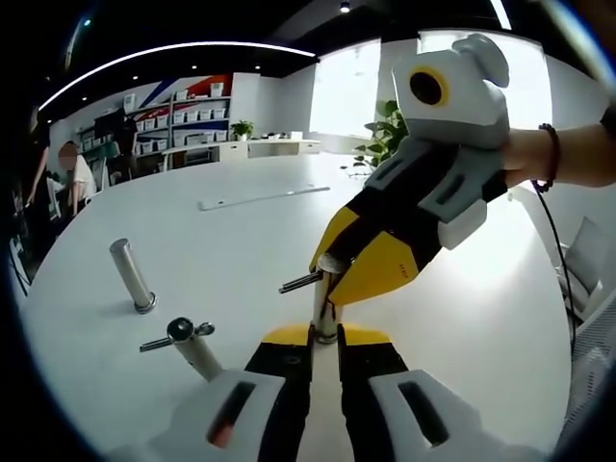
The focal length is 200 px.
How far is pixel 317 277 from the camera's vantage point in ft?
0.357

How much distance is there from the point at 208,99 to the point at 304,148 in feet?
10.273

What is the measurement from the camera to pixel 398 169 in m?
0.126

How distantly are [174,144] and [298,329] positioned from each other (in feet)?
17.594

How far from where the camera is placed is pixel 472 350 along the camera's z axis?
0.379ft

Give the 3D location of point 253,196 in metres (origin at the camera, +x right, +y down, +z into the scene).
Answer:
(-0.135, -0.076, 0.388)

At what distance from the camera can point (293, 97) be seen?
4.178m

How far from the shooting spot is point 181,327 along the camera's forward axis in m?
0.062

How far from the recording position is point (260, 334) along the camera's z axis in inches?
5.20

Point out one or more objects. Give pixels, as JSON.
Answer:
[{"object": "fitted cotter pin", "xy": [154, 343]}, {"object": "metal pin", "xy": [326, 305]}, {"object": "bare pin", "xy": [130, 274]}]

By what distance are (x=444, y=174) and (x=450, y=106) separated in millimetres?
46

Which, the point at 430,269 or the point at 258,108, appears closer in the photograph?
the point at 430,269

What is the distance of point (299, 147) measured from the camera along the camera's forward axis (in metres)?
3.040

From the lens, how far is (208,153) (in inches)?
133.56

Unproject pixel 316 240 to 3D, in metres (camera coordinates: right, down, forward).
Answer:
(-0.006, 0.007, 0.261)

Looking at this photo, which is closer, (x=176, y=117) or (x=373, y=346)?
(x=373, y=346)

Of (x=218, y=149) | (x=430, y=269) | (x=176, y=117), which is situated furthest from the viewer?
(x=176, y=117)

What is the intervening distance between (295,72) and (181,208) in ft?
17.637
